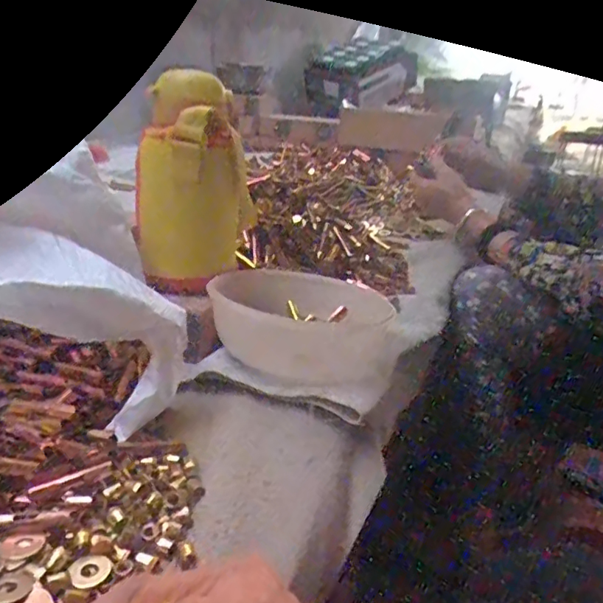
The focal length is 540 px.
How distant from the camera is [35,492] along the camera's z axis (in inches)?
11.93

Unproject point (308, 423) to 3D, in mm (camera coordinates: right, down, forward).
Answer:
(5, 89, 393)

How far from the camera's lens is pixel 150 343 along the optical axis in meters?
0.367

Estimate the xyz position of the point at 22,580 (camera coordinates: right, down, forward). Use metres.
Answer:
(-0.135, 0.135, 0.261)

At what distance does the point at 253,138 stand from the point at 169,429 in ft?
3.424

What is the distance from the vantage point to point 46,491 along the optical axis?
0.306 metres

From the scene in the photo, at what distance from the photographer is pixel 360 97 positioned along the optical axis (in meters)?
1.616

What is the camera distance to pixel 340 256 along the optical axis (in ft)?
2.133

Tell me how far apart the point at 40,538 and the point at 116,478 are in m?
0.052

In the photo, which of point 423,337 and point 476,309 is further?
point 476,309

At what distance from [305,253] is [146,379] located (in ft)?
0.960

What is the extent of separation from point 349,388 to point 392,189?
24.24 inches

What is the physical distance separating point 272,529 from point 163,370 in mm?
130

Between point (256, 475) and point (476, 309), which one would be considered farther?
point (476, 309)

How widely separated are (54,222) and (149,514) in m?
0.237

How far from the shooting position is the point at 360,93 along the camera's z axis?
5.285 feet

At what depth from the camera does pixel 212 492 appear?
0.339m

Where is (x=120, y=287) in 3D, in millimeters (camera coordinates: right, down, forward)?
(-119, -9, 353)

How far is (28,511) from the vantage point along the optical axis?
294 mm

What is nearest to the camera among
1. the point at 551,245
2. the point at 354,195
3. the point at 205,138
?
the point at 205,138

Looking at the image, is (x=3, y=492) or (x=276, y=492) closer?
(x=3, y=492)

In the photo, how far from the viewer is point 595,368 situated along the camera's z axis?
61.7 centimetres

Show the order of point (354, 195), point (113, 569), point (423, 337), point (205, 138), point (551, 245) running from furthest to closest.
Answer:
point (354, 195) → point (551, 245) → point (423, 337) → point (205, 138) → point (113, 569)
